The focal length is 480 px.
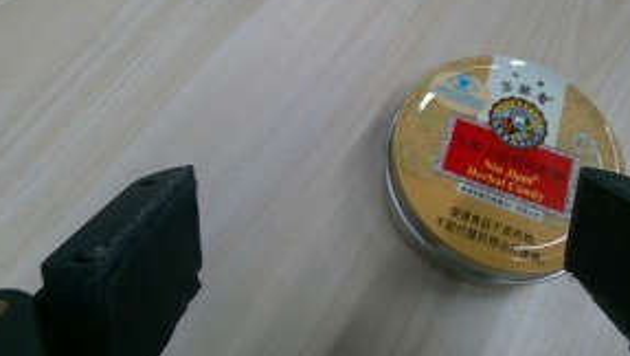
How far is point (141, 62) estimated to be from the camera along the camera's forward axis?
0.17 metres

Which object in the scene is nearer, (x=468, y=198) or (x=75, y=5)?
(x=468, y=198)

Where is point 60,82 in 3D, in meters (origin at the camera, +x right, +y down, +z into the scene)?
(-0.088, -0.033, 0.170)

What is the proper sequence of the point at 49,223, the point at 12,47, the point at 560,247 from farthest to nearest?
the point at 12,47 > the point at 49,223 > the point at 560,247

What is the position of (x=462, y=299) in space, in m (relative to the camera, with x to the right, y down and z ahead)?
(0.046, 0.038, 0.146)

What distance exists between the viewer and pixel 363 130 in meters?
0.17

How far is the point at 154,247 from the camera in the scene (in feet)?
0.25

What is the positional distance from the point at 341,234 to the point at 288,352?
0.04m

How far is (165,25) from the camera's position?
18.0cm

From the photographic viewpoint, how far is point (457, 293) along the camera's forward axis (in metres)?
0.15

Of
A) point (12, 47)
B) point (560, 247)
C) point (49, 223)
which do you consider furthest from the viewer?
point (12, 47)

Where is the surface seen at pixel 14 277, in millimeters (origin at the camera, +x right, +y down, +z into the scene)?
(-88, 29, 145)

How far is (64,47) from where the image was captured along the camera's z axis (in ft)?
0.57

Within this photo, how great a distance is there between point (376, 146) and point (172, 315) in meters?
0.10

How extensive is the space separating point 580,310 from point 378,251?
2.60 inches

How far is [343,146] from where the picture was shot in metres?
0.16

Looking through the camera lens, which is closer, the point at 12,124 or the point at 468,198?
the point at 468,198

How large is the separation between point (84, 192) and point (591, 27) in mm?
201

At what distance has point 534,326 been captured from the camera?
0.14 metres

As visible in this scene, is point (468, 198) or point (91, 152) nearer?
point (468, 198)

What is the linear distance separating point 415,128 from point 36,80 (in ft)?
0.43

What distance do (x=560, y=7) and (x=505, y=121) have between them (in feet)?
0.28

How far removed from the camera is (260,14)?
18.4 cm
